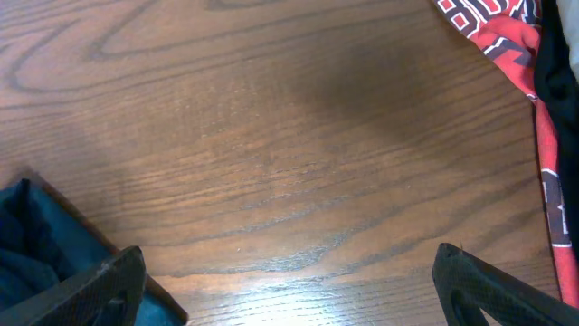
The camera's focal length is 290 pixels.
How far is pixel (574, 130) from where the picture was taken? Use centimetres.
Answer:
17.7 cm.
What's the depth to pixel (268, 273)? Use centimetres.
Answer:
22.9 cm.
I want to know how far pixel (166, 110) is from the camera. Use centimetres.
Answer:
26.7 cm.
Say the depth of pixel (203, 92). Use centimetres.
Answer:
26.1 cm.
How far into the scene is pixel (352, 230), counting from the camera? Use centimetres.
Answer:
21.9 cm.
